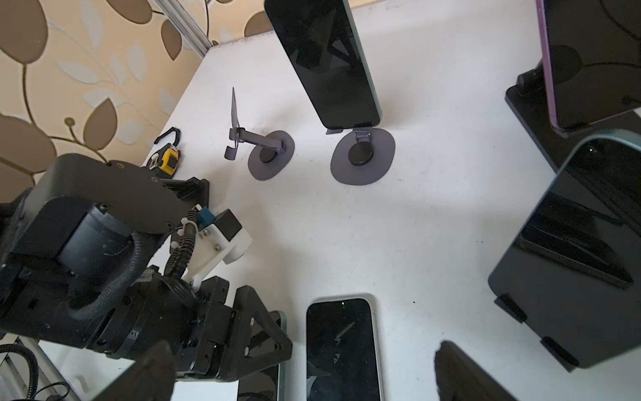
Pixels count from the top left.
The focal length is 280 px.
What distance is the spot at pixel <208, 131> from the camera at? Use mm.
552 mm
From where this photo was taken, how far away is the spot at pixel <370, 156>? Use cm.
35.6 cm
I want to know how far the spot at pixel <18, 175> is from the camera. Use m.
0.489 m
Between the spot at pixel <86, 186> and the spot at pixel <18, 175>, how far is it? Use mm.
554 mm
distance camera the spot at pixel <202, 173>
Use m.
0.499 m
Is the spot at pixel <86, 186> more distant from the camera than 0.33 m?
Nope
